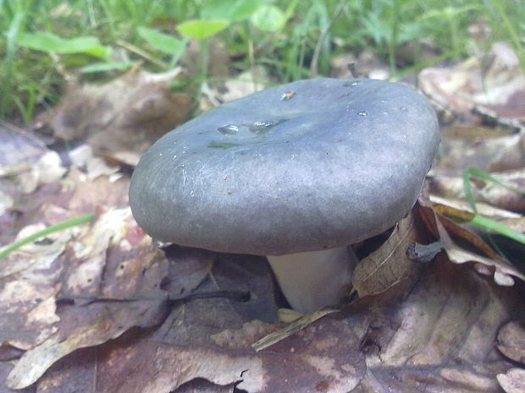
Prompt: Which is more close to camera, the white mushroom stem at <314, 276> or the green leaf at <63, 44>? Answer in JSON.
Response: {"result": "white mushroom stem"}

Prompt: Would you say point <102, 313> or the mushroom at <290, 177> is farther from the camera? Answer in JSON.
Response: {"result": "point <102, 313>"}

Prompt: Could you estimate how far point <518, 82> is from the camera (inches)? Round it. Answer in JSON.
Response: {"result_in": 14}

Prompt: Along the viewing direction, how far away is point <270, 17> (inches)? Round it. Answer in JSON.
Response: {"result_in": 14}

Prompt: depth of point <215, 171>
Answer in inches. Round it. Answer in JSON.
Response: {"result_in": 7}

